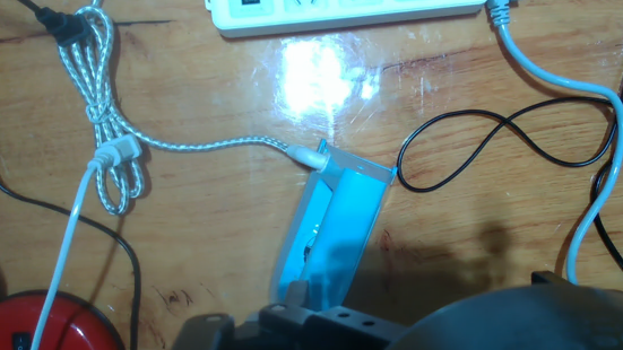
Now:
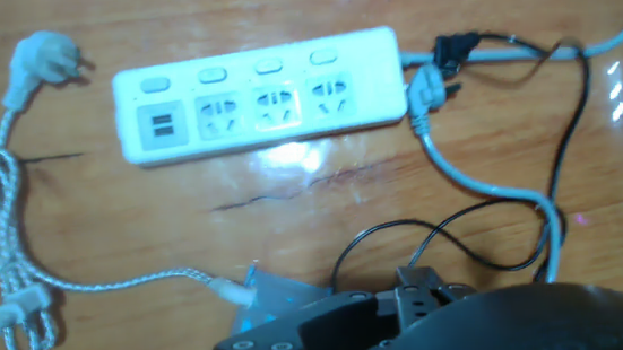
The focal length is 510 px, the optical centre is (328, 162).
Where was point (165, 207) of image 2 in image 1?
[245, 79]
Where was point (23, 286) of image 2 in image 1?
[115, 137]
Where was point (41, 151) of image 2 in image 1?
[132, 16]
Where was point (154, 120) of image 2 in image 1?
out of view
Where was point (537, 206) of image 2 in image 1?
[608, 107]
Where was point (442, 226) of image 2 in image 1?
[510, 119]
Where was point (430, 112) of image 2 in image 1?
[510, 4]
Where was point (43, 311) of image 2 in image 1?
[134, 160]
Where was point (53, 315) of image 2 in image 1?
[141, 168]
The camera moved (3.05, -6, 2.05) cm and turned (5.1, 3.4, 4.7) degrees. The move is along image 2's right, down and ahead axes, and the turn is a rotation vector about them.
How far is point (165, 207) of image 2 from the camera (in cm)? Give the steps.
Match in image 1: (245, 79)
Lens distortion: small
With the camera's turn undone = (245, 79) rotated by (-5.1, -3.4, -4.7) degrees = (210, 133)
Parallax in y = 133 - 207 = -74 px
Pixels from centre = 133 - 162 = -29 px
Depth = (focal length * move down - pixels from centre * move ahead) / parallax = (510 * (-6) - (-29) * 2.05) / (-74) = (-3060 - (-59.45)) / (-74) = -3000.55 / (-74) = 40.5 cm
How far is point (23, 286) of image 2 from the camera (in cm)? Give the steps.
Match in image 1: (115, 137)
Lens distortion: small
With the camera's turn undone = (115, 137) rotated by (-5.1, -3.4, -4.7) degrees = (79, 202)
Parallax in y = 202 - 286 = -84 px
Pixels from centre = 202 - 162 = 40 px
Depth = (focal length * move down - pixels from centre * move ahead) / parallax = (510 * (-6) - 40 * 2.05) / (-84) = (-3060 - 82) / (-84) = -3142 / (-84) = 37.4 cm
